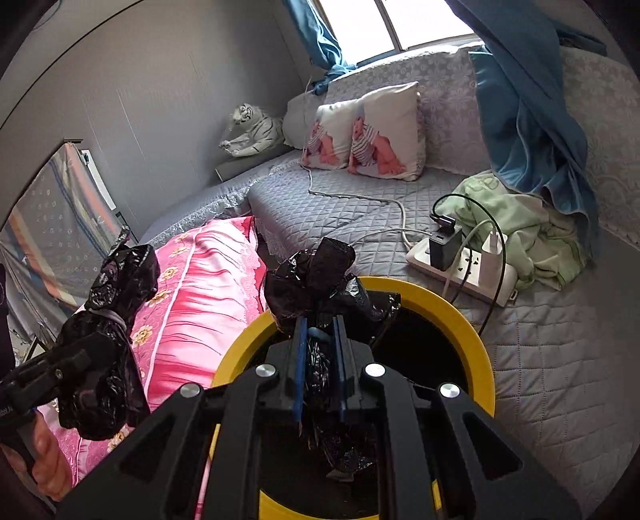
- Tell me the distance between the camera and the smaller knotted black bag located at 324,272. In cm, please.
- approx. 13.1 cm
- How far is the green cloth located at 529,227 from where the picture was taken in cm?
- approx. 31.1 cm
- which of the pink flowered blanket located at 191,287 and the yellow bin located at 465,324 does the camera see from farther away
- the pink flowered blanket
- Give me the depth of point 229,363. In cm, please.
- approx. 24.5 cm
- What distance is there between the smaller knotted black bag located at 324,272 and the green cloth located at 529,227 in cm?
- approx. 41.0 cm
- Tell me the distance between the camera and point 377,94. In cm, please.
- approx. 77.5 cm
